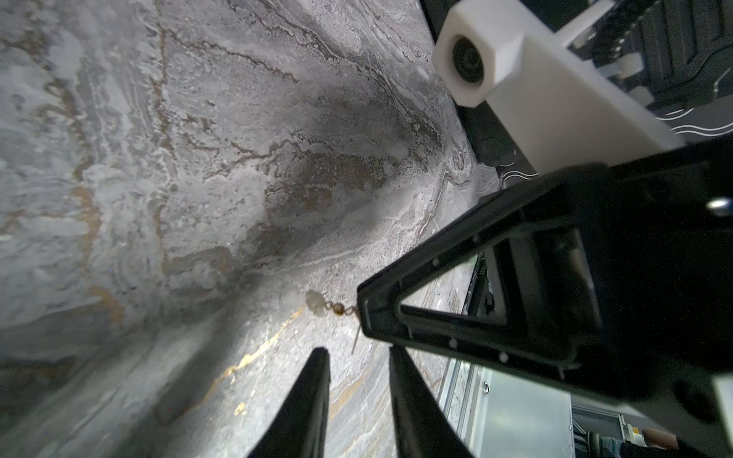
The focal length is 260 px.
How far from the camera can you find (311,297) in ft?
0.48

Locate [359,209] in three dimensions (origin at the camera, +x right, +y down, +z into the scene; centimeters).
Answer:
(-0.1, -0.6, 19.3)

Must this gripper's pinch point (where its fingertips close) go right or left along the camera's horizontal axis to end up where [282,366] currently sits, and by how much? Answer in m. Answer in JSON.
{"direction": "left", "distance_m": 0.039}

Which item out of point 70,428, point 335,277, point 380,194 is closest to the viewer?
point 70,428

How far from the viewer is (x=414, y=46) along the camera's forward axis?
33.5cm

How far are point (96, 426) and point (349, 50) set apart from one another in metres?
0.25

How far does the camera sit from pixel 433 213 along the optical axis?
285 mm

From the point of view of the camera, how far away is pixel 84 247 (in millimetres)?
85

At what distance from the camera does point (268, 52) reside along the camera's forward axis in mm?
156

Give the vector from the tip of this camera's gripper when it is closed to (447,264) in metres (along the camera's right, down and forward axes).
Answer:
(0.033, -0.034, 0.002)

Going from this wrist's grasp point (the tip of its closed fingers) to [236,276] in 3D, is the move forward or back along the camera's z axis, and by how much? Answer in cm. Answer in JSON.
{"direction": "forward", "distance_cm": 2.4}

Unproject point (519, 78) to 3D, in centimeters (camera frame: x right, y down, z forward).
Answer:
(7.0, -5.7, 11.2)

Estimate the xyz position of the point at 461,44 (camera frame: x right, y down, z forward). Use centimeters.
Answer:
(4.4, -7.1, 11.2)

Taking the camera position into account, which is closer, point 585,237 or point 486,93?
point 585,237

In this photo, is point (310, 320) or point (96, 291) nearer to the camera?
point (96, 291)

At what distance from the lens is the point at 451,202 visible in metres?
0.33

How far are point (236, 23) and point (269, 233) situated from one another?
11.3cm

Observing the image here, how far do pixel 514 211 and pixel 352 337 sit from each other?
12.1cm

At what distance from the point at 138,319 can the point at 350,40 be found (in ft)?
0.77

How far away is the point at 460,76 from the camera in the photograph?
0.410 ft

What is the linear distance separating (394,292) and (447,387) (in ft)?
0.64

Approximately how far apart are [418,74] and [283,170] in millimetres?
257

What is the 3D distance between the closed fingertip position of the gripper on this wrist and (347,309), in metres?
0.07

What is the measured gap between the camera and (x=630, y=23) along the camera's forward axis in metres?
0.10

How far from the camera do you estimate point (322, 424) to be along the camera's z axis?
84 mm

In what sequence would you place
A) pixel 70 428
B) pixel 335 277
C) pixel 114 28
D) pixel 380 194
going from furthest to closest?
pixel 380 194, pixel 335 277, pixel 114 28, pixel 70 428

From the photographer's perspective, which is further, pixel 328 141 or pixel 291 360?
pixel 328 141
